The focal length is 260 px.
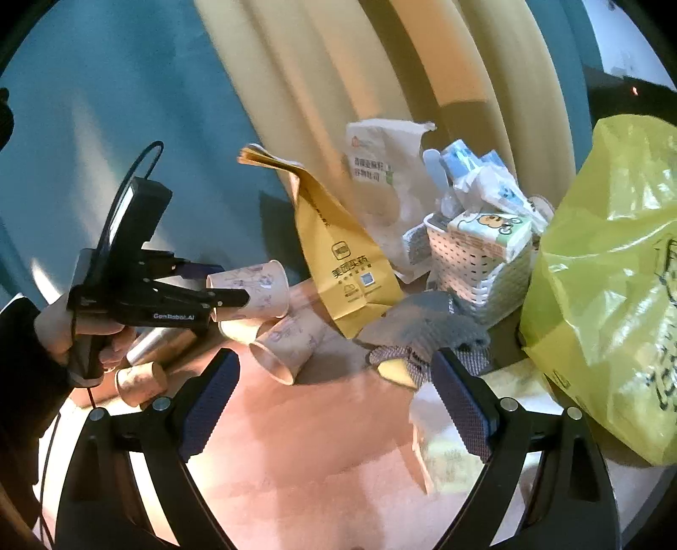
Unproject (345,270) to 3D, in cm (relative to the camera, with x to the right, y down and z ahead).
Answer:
(1.3, -0.7, 29.6)

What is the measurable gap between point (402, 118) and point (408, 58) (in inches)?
4.77

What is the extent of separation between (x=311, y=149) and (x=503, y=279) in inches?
13.44

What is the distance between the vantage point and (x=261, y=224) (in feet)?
1.465

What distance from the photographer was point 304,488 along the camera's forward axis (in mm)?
190

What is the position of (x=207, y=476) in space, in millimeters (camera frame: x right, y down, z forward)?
(-152, 239, 214)

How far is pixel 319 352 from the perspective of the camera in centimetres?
33.7

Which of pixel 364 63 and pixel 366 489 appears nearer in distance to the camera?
pixel 366 489

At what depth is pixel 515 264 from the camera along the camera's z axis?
0.221 meters

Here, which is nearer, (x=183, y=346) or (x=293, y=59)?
(x=293, y=59)

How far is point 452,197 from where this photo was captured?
24.2 centimetres

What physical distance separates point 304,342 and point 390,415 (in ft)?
0.435

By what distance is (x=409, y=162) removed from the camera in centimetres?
26.8

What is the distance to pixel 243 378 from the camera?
34.1 centimetres

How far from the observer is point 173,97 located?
11.27 inches

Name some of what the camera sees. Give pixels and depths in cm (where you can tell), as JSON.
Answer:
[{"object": "yellow paper bag", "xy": [343, 262], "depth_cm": 29.3}, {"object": "yellow-green plastic bag", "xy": [609, 275]}, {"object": "wooden table", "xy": [322, 457], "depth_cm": 21.5}]

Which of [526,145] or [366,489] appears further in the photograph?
[526,145]

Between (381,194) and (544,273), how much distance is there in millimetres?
228
